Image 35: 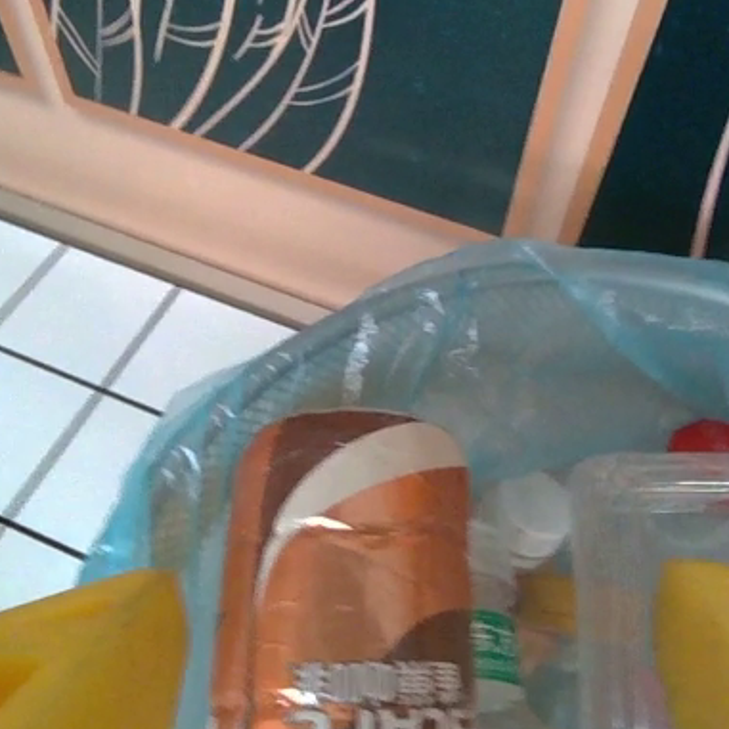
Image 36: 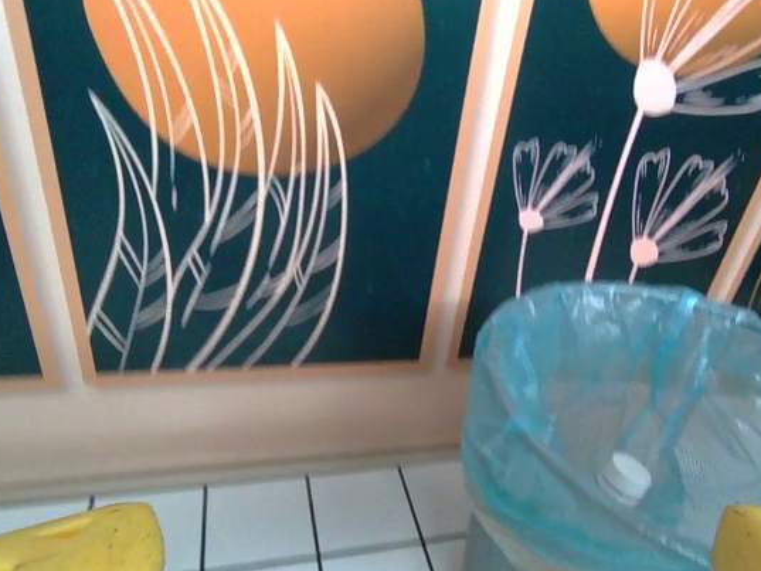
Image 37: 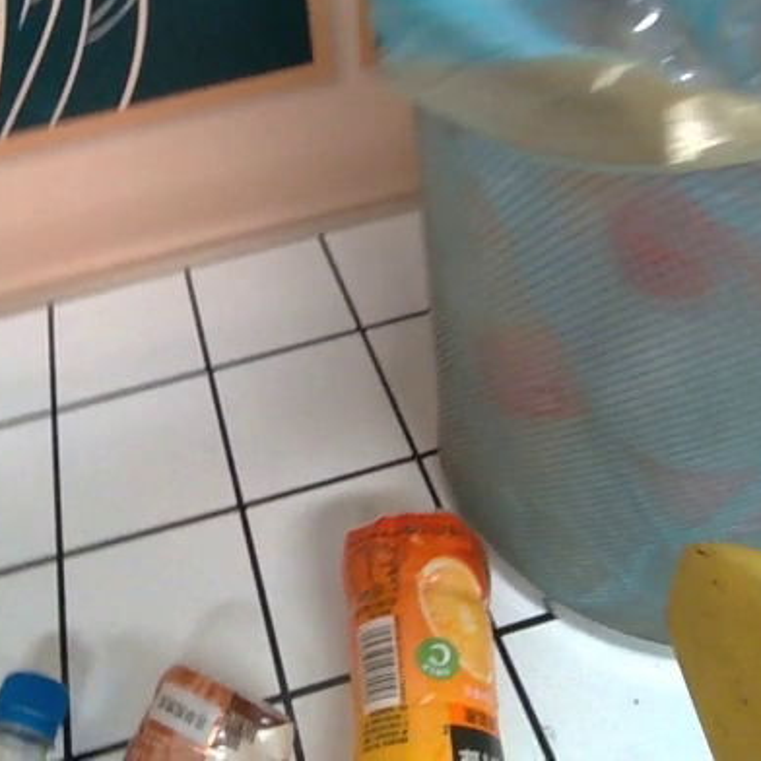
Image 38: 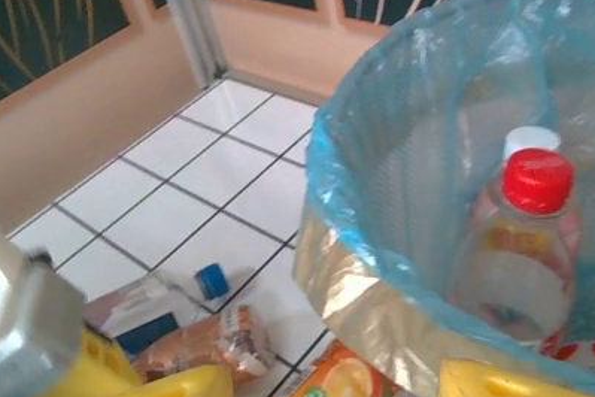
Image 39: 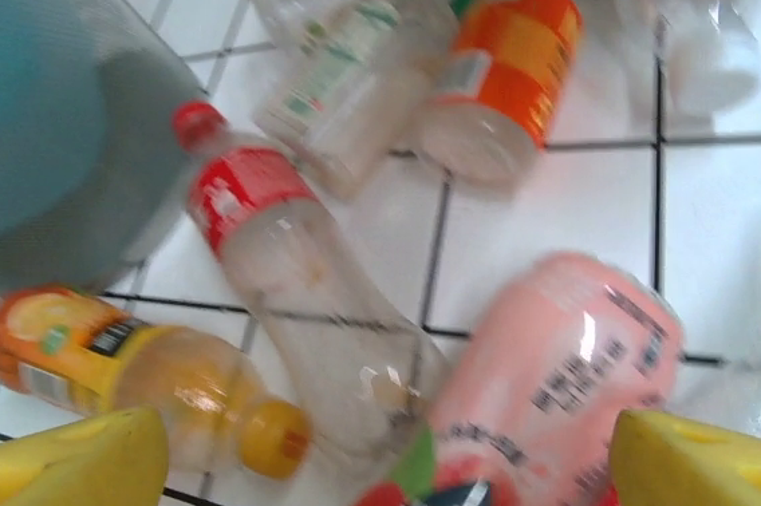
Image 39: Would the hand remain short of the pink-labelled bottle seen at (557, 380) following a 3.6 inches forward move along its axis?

no

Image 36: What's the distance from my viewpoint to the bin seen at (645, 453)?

18.0 inches

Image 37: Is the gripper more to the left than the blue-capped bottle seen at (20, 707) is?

no

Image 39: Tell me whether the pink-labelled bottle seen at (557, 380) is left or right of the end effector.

right

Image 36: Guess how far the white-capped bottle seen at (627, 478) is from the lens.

16.7 inches

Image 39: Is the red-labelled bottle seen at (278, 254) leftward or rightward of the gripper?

left

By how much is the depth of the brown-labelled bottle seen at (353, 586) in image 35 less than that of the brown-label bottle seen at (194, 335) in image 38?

12.0 inches

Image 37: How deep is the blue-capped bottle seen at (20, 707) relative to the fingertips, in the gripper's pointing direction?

5.5 inches

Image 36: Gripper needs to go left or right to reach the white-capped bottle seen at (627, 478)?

right

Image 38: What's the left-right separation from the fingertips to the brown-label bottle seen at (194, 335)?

4.0 inches left

